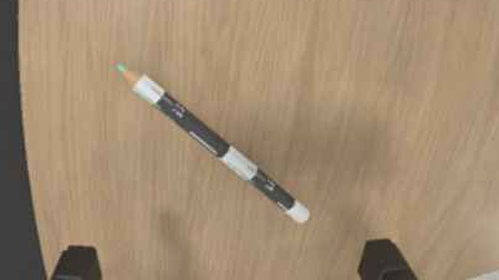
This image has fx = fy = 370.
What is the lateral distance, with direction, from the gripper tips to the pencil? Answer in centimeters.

0.4 centimeters to the left.

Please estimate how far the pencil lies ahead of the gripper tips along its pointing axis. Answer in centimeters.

Approximately 9.3 centimeters.

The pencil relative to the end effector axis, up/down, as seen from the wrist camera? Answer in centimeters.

Just 0.3 centimeters up.

